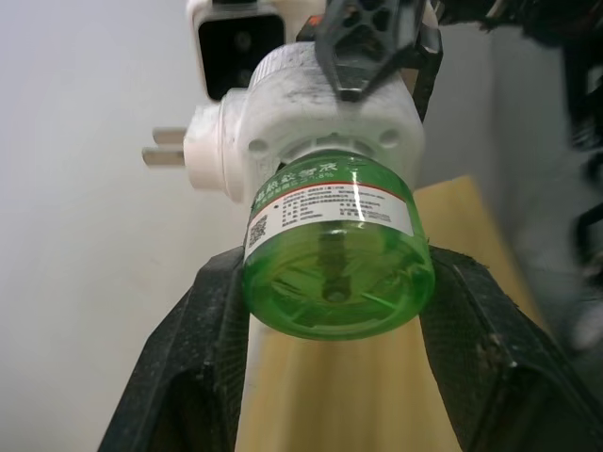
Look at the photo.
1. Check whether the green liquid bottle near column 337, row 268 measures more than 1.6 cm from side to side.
yes
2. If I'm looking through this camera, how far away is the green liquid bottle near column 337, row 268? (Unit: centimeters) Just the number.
7.5
